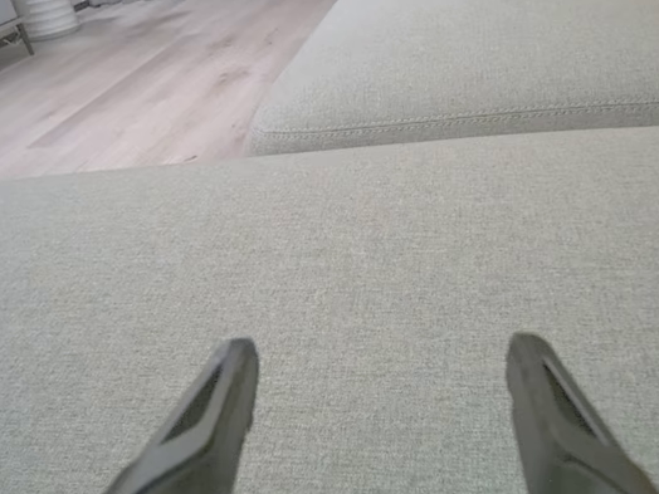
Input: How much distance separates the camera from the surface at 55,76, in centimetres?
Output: Depth: 256.1 cm.
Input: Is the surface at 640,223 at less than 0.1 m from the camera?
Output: no
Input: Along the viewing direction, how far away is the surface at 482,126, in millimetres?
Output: I'd estimate 599 mm.
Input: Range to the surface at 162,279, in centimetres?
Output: About 32.5 cm.
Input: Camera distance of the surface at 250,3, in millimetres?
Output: It's 3275 mm away.
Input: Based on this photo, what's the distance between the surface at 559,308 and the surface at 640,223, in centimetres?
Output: I get 8.4 cm.
